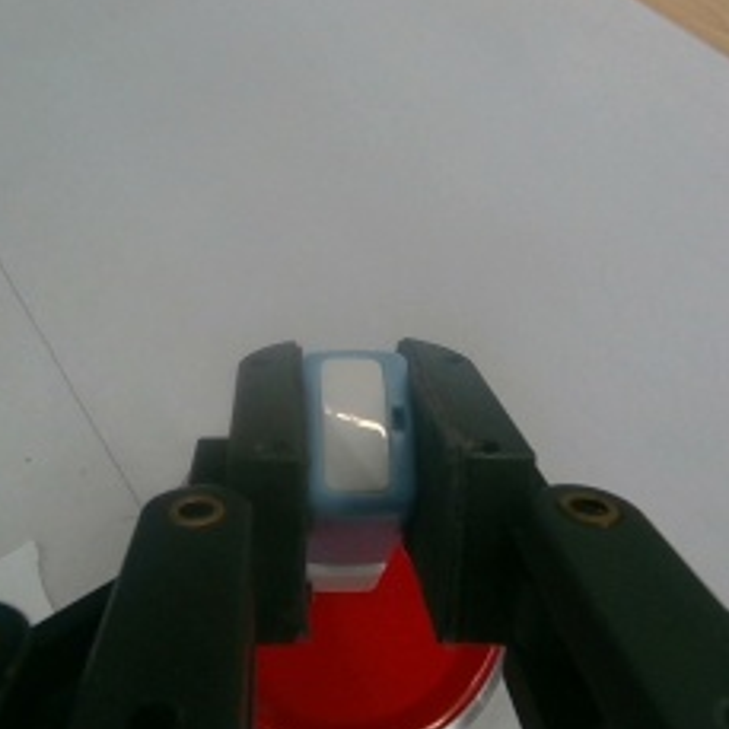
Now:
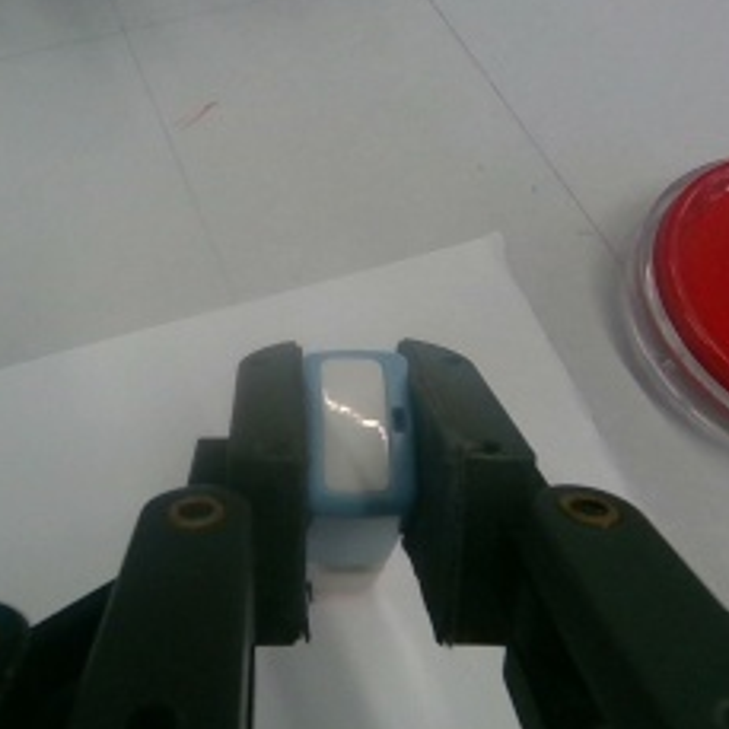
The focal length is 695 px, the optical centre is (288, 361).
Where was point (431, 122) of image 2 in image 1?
out of view
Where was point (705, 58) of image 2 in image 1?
[269, 286]
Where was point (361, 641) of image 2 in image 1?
out of view
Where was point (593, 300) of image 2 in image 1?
hidden
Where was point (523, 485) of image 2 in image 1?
on the gripper
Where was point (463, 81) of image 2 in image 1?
[21, 357]
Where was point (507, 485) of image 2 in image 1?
on the gripper
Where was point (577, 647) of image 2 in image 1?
on the gripper
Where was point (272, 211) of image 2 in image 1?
out of view
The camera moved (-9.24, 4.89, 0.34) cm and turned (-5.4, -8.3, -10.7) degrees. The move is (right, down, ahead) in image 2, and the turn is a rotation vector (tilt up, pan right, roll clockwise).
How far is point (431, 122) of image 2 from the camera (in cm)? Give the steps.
Match in image 1: out of view, so can't triangulate
Depth ≈ 18.8 cm
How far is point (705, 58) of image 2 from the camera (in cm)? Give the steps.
Match in image 1: (269, 286)
Lens distortion: small
With the camera's turn undone = (269, 286) rotated by (5.4, 8.3, 10.7) degrees = (391, 225)
Parallax in x = 391 - 705 = -314 px
Pixels from centre = 391 - 288 = 103 px
Depth = (focal length × move right - pixels from centre × move ahead) / parallax = (695 × (-9.24) - 103 × 0.34) / (-314) = (-6421.8 - 35.02) / (-314) = -6456.82 / (-314) = 20.6 cm
